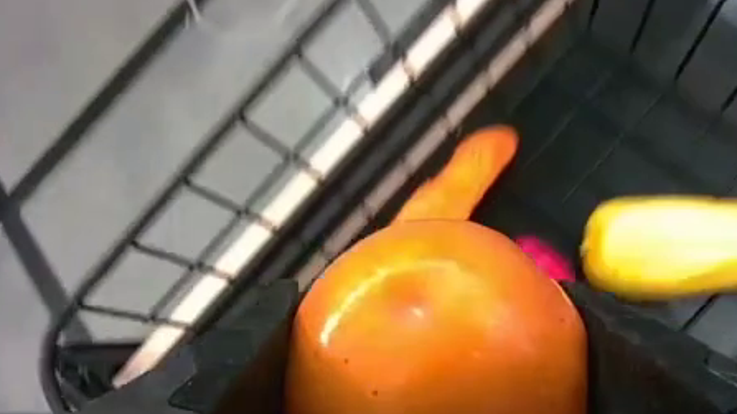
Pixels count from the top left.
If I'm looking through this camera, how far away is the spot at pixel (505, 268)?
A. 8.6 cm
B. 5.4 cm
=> A
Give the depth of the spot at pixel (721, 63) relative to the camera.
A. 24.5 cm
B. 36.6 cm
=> A
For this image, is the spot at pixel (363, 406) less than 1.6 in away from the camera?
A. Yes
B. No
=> B
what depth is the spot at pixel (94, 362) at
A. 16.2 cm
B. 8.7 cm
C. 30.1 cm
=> C
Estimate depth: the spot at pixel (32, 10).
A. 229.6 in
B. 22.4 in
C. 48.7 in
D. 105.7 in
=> C
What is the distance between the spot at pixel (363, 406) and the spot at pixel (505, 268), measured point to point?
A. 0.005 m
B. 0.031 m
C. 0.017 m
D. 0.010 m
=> B
